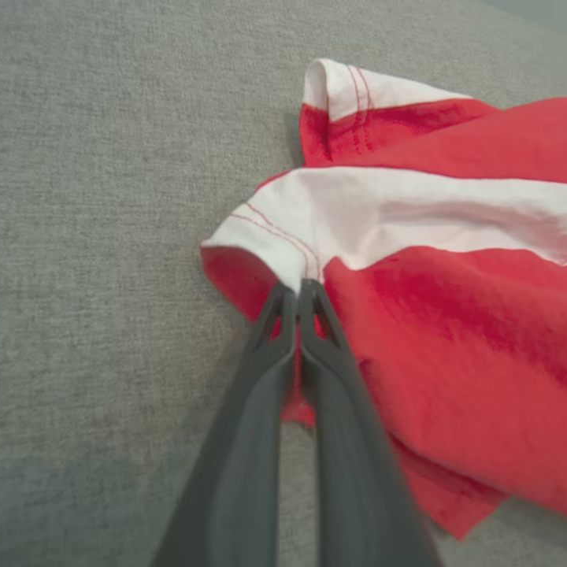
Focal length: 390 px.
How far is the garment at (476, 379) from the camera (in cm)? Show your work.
Actual span ≈ 16.1 cm
Edge pixels: (455, 535), (514, 108)
Span in pixels = √((514 − 455)² + (535 − 108)²) = 431 px
Depth = focal length × actual span ÷ span in pixels = 390 × 16.1 ÷ 431 = 14.6 cm
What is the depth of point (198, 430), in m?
0.110
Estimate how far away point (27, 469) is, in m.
0.093
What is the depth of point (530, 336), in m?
0.121
